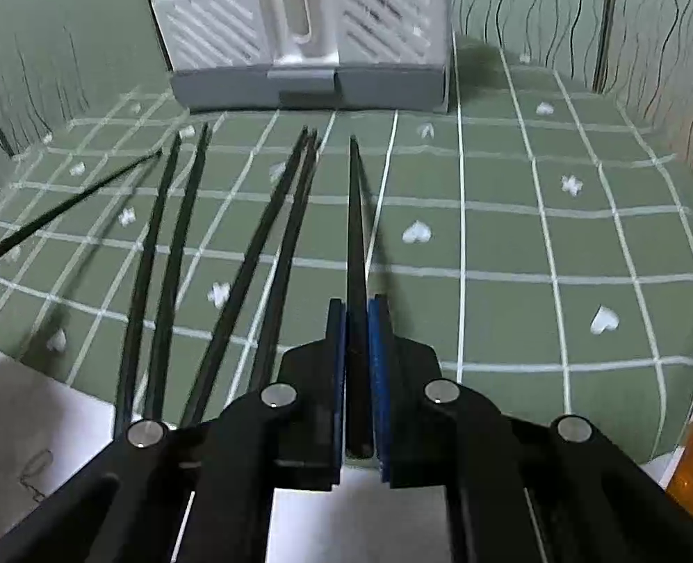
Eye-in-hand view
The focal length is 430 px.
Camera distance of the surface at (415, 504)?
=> 14.8 centimeters.
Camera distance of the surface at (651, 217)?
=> 21.0 centimeters.
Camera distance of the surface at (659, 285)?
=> 18.4 centimeters.
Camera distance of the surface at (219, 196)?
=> 26.6 centimeters.
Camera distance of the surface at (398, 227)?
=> 23.3 centimeters.
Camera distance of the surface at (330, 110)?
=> 31.7 centimeters.
